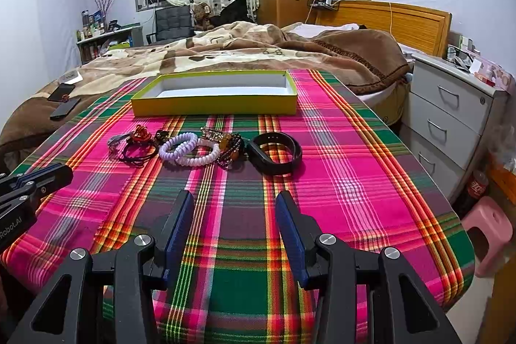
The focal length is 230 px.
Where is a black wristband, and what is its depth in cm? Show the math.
Pixel: (259, 159)
Edges: (247, 153), (302, 153)
Size in pixels = 302 - 247 = 55 px
True size ≈ 6.0 cm
Distance from the camera = focal length × true size / size in pixels = 230 × 6.0 / 55 = 25.1 cm
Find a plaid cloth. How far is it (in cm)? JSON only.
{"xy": [235, 294], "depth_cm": 12.3}
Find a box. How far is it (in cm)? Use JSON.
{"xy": [239, 100], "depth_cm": 34.1}
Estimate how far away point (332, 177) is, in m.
0.217
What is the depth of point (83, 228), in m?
0.167
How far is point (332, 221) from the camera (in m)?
0.170
